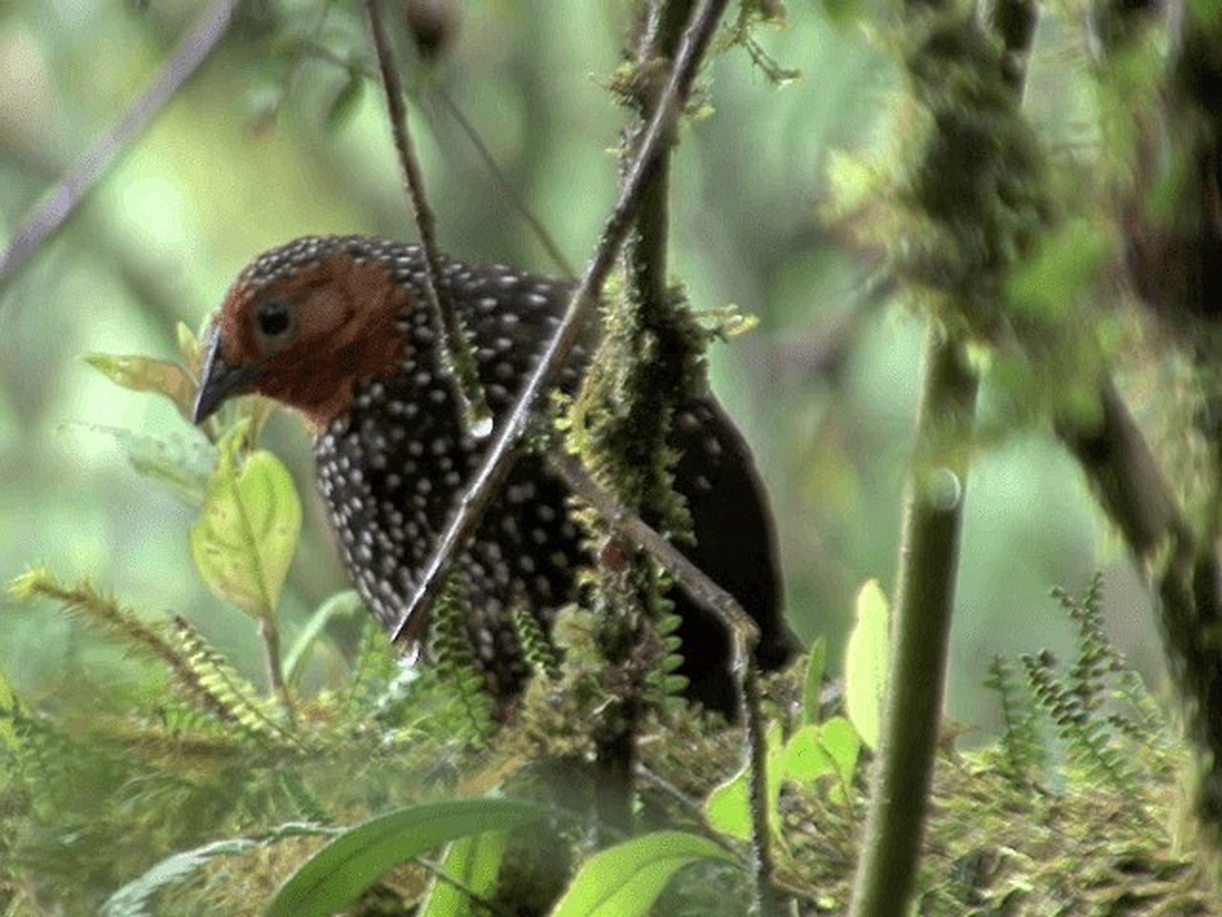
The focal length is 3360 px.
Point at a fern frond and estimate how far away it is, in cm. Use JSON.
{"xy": [98, 614], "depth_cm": 91.1}
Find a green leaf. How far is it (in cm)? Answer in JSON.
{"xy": [247, 528], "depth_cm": 97.7}
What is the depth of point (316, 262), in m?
1.254
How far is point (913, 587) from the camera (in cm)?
71.3
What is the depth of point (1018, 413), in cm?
64.2
